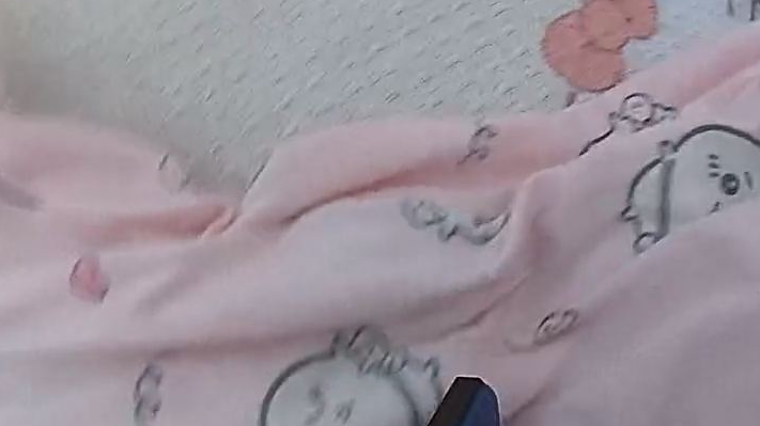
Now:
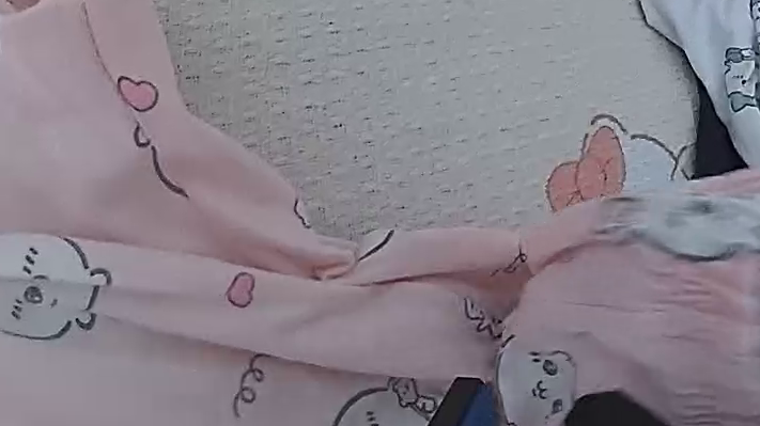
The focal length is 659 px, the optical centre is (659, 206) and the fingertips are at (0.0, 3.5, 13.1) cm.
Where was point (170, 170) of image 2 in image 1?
[12, 181]
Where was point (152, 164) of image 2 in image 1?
out of view
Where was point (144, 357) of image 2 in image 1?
[44, 390]
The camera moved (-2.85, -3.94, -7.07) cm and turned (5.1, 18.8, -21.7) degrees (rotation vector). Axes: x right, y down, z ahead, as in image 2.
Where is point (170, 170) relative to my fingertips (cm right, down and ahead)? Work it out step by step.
In image 1: (12, 181)
Lens distortion: too large to triangulate
Depth ≈ 12.4 cm
Right of the camera ≈ -11.6 cm
Down from the camera ≈ -0.9 cm
Offset = (right, down, depth) - fingertips = (-11.6, -0.9, 12.4) - (0.0, 3.5, 13.1) = (-11.6, -4.4, -0.7) cm
Between the fingers? no
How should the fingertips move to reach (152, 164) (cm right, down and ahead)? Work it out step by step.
In image 1: out of view, so can't triangulate
Depth ≈ 12.0 cm
Right of the camera ≈ -11.9 cm
Down from the camera ≈ -1.0 cm
Offset = (right, down, depth) - fingertips = (-11.9, -1.0, 12.0) - (0.0, 3.5, 13.1) = (-11.9, -4.5, -1.1) cm
Between the fingers? no
